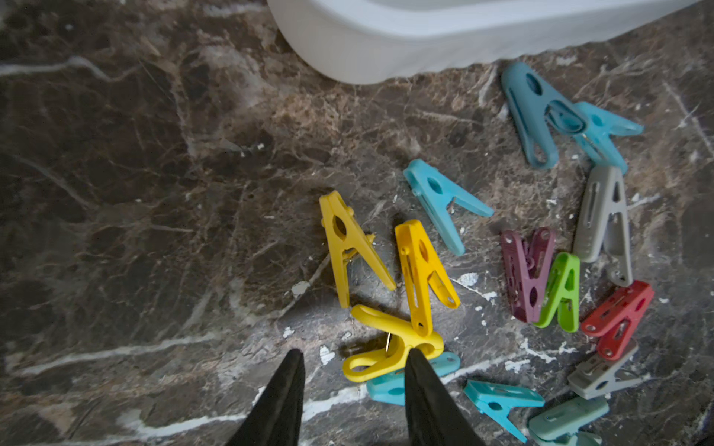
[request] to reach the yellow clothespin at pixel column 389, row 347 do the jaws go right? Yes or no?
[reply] Yes.
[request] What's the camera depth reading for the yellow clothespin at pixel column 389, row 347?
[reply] 5.6 in.
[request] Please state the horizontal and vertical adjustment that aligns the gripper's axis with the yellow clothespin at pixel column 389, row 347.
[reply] Right by 0.8 in and down by 1.4 in.
